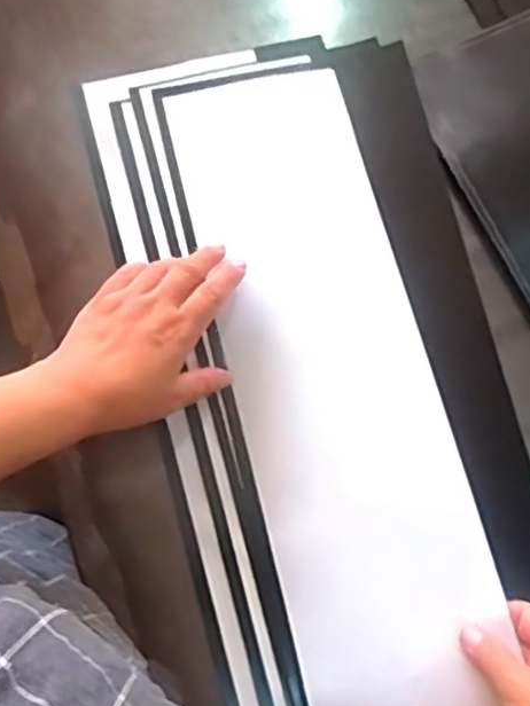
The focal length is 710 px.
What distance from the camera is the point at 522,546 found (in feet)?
1.75

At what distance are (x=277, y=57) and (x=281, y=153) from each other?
8.6 centimetres

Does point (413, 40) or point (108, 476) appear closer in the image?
point (108, 476)

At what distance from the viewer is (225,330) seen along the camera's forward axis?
0.53m

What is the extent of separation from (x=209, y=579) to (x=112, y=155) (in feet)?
1.08

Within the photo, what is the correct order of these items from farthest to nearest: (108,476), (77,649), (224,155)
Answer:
(224,155) → (108,476) → (77,649)

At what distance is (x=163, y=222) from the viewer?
53.4 centimetres

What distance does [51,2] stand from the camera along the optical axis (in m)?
0.57

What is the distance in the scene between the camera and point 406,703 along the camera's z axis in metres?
0.49

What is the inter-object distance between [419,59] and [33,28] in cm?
31.5

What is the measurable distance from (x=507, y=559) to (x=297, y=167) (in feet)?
1.11

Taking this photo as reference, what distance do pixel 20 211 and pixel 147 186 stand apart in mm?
99

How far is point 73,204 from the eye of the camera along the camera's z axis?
20.94 inches

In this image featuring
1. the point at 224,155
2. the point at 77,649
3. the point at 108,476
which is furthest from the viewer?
the point at 224,155

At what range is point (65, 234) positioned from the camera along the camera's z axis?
1.728ft

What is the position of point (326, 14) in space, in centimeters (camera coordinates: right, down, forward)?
(4.9, -27.9, 58.6)

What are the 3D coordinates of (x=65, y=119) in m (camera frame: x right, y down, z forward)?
(-0.158, -0.184, 0.548)

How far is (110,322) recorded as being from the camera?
1.500ft

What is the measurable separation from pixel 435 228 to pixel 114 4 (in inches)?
12.60

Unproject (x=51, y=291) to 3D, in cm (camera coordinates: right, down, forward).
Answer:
(-16.1, -4.6, 51.7)

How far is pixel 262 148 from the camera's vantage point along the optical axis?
556 millimetres

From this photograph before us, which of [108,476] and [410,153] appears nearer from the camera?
[108,476]

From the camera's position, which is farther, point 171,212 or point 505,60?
point 505,60
